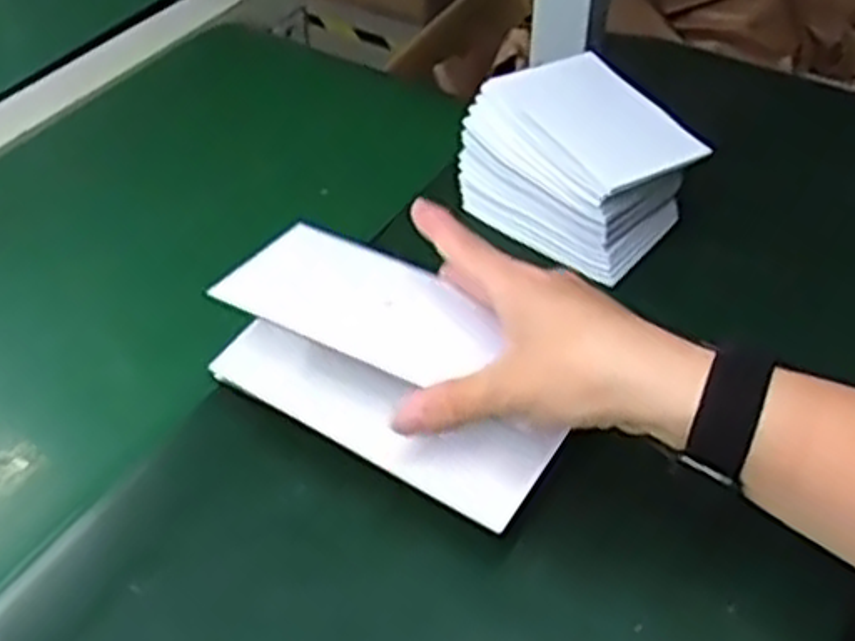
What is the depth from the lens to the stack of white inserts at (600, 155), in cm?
60.6
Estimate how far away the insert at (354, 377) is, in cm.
47.7
